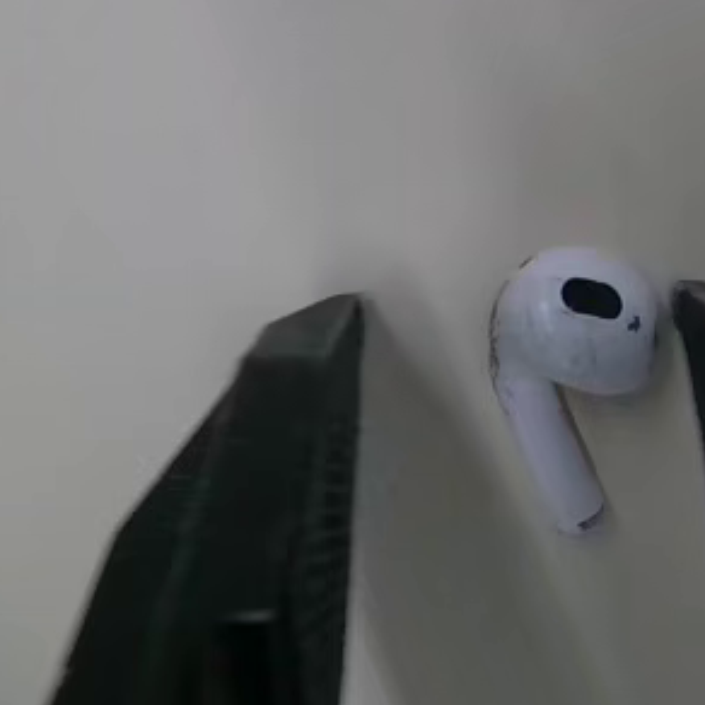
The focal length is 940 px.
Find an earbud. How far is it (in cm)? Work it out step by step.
Location: (573, 319)
Endpoints: (528, 465), (603, 253)
Size in the image = sqrt((603 - 528)^2 + (465 - 253)^2) = 225 px
Actual size: about 2.4 cm
Distance = focal length * actual size / size in the image = 940 * 2.4 / 225 = 10.0 cm
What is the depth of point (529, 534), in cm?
10.2
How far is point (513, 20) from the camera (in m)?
0.10
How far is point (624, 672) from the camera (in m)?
0.10
